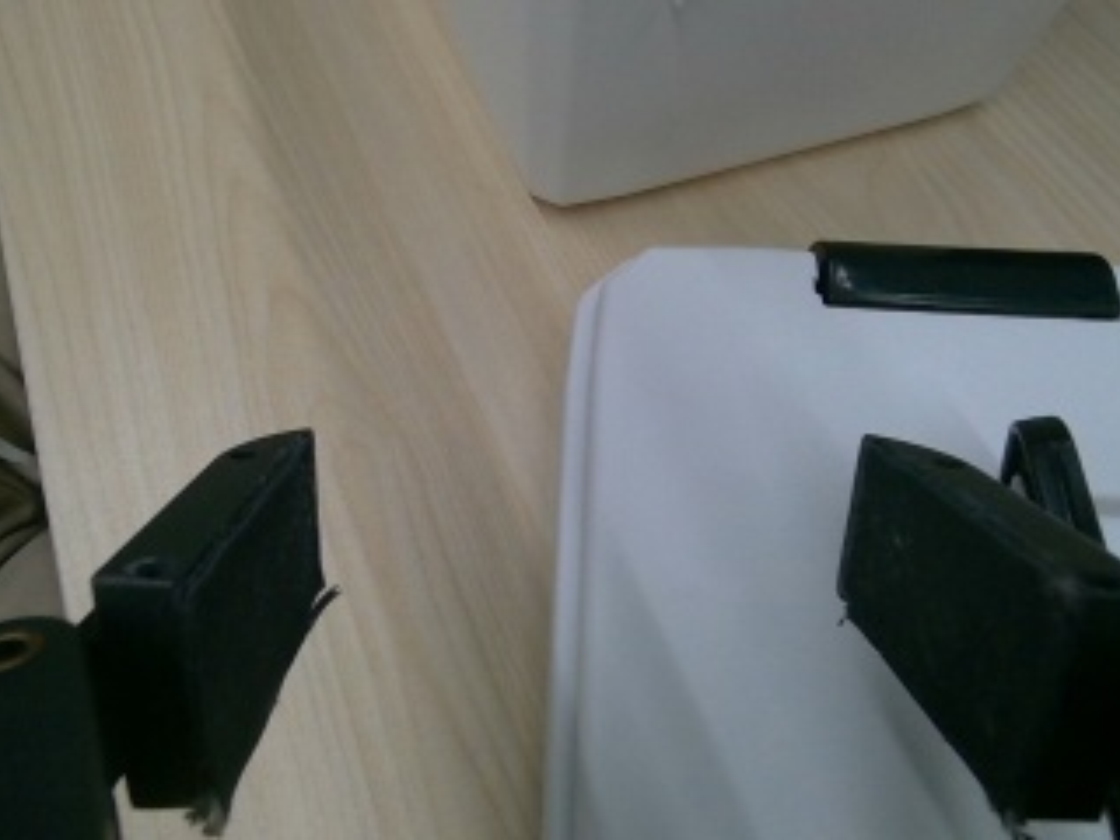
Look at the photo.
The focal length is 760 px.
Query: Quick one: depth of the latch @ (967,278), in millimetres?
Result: Roughly 174 mm.
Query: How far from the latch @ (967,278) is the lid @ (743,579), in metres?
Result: Roughly 0.09 m.
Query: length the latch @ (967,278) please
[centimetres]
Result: Roughly 7 cm.
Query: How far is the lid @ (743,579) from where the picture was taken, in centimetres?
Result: Roughly 15 cm.
